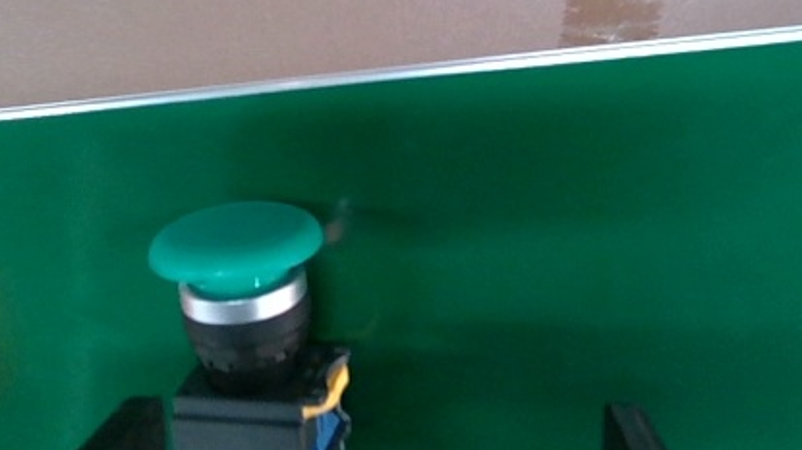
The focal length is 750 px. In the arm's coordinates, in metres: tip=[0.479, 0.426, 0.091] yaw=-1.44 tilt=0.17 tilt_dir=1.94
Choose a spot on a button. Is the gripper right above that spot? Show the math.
Button: pixel (236, 250)
Where the gripper would land: (410, 375)
Gap right in the picture: about -0.038 m
Gap up in the picture: about 0.035 m
Picture right, in the arm's axes = (cos(yaw), sin(yaw)) = (cos(-1.44), sin(-1.44)) = (0.130, -0.991)
Picture up, in the arm's axes = (-sin(yaw), cos(yaw)) = (0.991, 0.130)
Move = gap right * picture right + gap up * picture up = -0.038 * (0.130, -0.991) + 0.035 * (0.991, 0.130) = (0.030, 0.042) m
New position = tip + move = (0.479, 0.426) + (0.030, 0.042) = (0.509, 0.468) m
Distance to move = sqrt(0.030^2 + 0.042^2) = 0.052 m
Lined up (within 0.02 m)? 0.052 >= 0.02, so no
